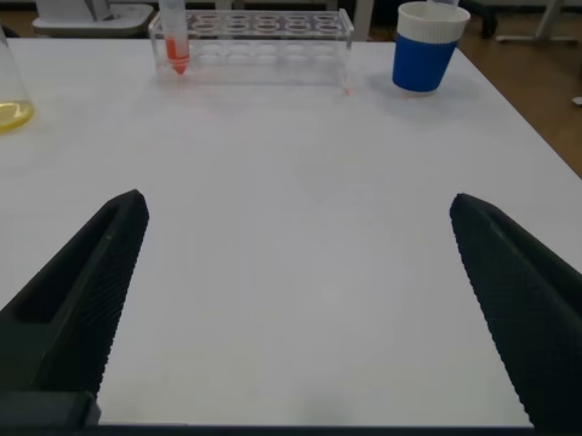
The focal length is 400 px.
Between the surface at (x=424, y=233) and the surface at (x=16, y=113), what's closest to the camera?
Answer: That's the surface at (x=424, y=233).
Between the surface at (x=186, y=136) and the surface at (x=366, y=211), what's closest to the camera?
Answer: That's the surface at (x=366, y=211).
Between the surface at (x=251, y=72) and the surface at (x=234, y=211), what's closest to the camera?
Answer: That's the surface at (x=234, y=211).
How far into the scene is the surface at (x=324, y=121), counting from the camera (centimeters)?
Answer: Roughly 44.9 centimeters.
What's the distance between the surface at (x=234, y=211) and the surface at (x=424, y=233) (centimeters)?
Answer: About 15.9 centimeters.
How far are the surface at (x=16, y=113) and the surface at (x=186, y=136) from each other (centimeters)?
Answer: Around 18.3 centimeters.
